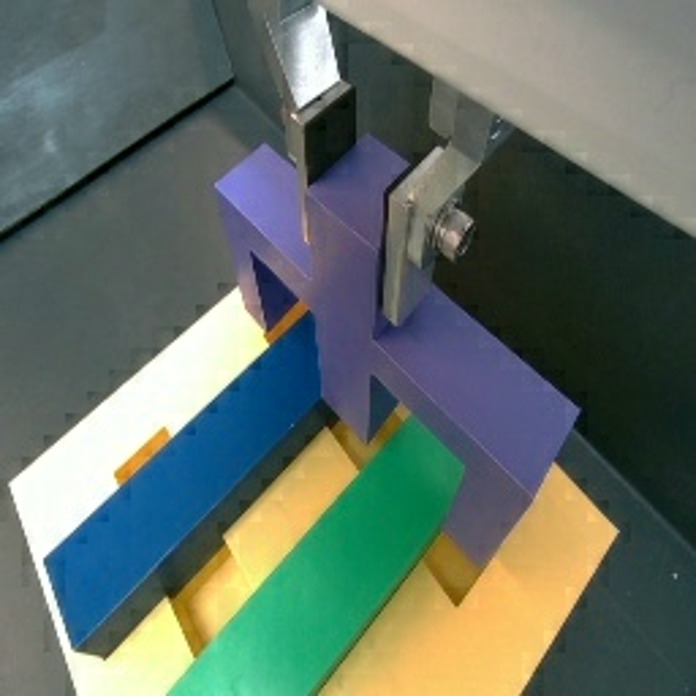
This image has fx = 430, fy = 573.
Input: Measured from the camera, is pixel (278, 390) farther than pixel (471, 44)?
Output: Yes.
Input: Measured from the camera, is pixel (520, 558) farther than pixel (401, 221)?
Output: Yes.
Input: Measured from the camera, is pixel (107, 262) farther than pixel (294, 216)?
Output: Yes.
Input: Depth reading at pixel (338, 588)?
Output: 7.1 in.
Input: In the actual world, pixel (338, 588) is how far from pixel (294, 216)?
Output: 4.8 in.
